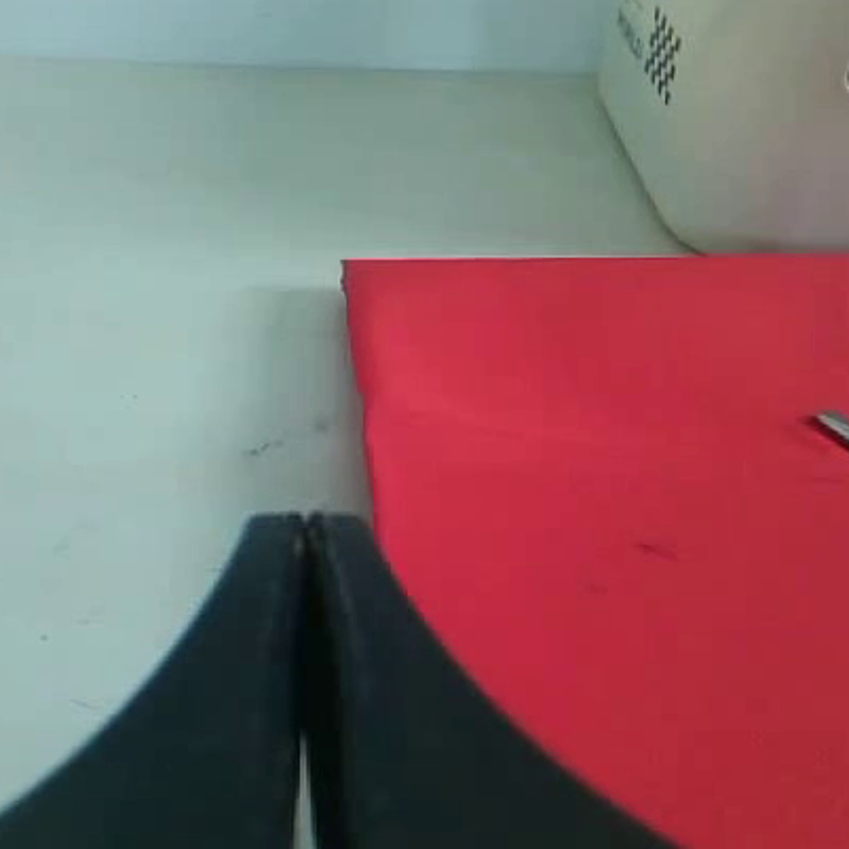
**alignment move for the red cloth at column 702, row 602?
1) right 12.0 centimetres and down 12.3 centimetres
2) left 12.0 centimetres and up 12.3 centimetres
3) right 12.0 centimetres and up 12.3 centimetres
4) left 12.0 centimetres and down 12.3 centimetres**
1)

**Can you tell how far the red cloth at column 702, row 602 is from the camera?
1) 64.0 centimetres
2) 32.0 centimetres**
2)

